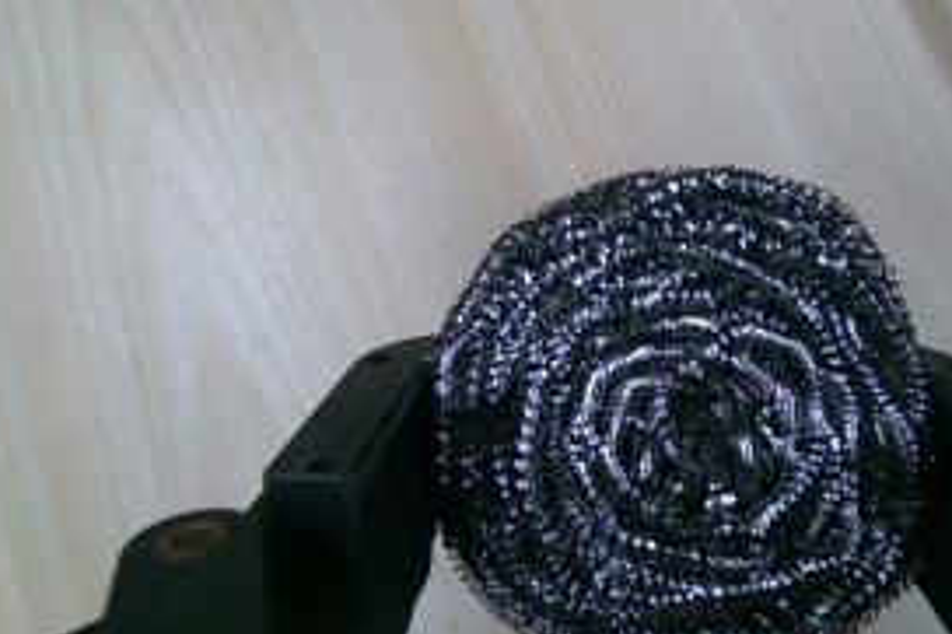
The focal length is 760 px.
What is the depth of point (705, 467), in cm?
6.5
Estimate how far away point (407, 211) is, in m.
0.14
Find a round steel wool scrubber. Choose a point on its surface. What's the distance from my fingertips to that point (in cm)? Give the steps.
Where the fingertips would meet: at (643, 376), depth ~ 11.2 cm
Round steel wool scrubber: at (684, 401), depth ~ 6.5 cm
Ahead = object depth - fingertip depth = 6.5 - 11.2 = -4.7 cm
Right of the fingertips ~ 0.0 cm
Down from the fingertips ~ -0.1 cm
Distance = sqrt(ahead**2 + right**2 + down**2) = sqrt((-4.7)**2 + 0.0**2 + (-0.1)**2) = 4.7 cm
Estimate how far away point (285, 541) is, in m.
0.06
